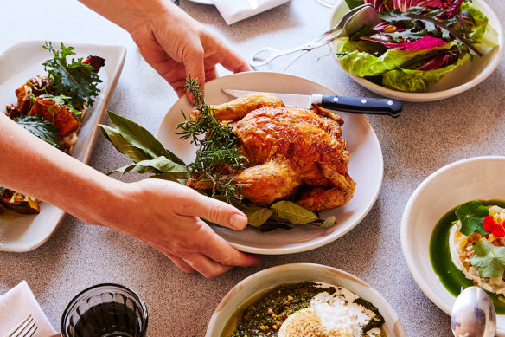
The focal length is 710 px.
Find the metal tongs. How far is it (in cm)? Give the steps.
Location: (323, 39)
Edge pixels: (252, 67), (375, 13)
Size in the image = √((375 − 252)² + (67 − 13)²) = 134 px
True size ≈ 18.5 cm
Depth = focal length × true size / size in the image = 710 × 18.5 / 134 = 98.0 cm
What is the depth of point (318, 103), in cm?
90.4
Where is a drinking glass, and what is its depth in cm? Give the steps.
Location: (105, 313)
Edge pixels: (61, 316), (146, 310)
Size in the image = √((146 − 61)² + (316 − 310)²) = 85 px
True size ≈ 9.2 cm
Depth = focal length × true size / size in the image = 710 × 9.2 / 85 = 76.8 cm
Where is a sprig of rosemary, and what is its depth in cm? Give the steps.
Location: (212, 147)
Edge pixels: (188, 79), (231, 198)
Size in the image = √((231 − 188)² + (198 − 79)²) = 127 px
True size ≈ 15.0 cm
Depth = focal length × true size / size in the image = 710 × 15.0 / 127 = 83.9 cm
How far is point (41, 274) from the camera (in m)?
0.85
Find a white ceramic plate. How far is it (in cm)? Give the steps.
Location: (357, 164)
Edge pixels: (182, 98), (366, 212)
Size in the image = √((366 − 182)² + (212 − 98)²) = 216 px
True size ≈ 26.7 cm
Depth = focal length × true size / size in the image = 710 × 26.7 / 216 = 87.8 cm
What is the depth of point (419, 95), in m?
0.93
